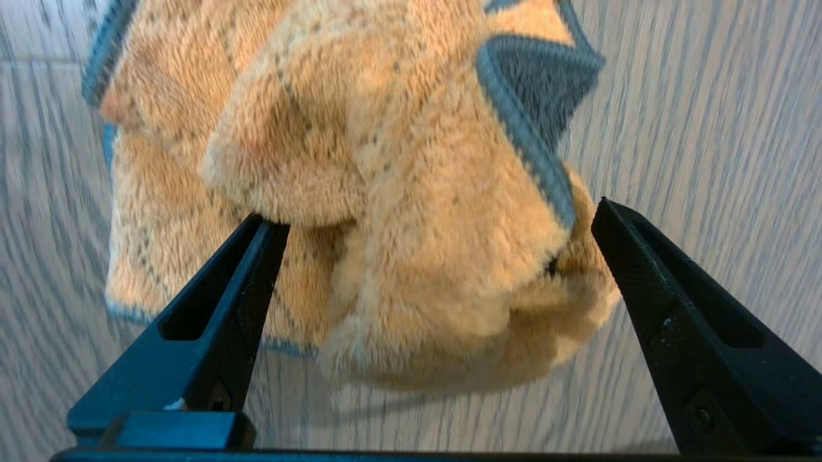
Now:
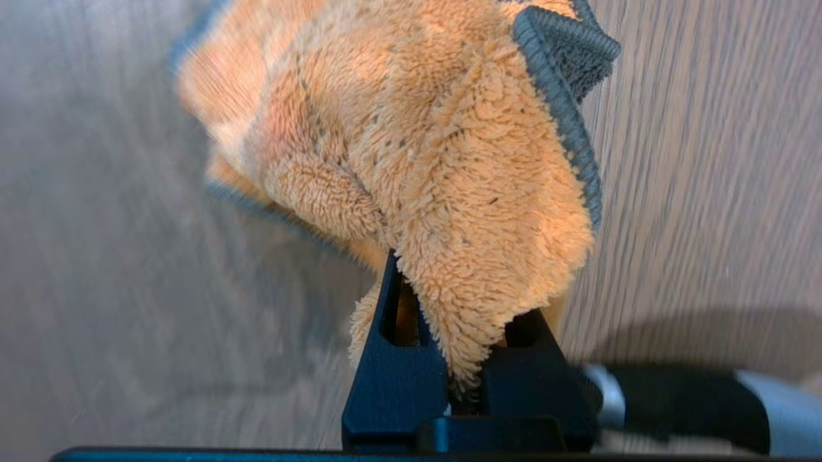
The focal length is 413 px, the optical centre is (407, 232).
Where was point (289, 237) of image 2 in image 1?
hidden
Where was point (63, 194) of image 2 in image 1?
out of view
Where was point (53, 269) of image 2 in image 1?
out of view
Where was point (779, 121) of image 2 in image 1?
[780, 237]
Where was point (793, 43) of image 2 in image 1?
[797, 158]
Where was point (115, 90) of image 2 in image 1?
out of view
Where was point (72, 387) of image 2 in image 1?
out of view
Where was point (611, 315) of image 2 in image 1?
[593, 440]
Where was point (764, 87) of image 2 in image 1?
[767, 202]
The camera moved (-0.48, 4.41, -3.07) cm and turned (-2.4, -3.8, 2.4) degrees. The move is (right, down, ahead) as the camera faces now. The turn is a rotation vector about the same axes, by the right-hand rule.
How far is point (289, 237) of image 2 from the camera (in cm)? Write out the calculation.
Match in image 1: hidden, so can't triangulate
Depth ≈ 19.3 cm
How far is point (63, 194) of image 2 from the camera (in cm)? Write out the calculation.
Match in image 1: out of view, so can't triangulate
Depth ≈ 17.5 cm
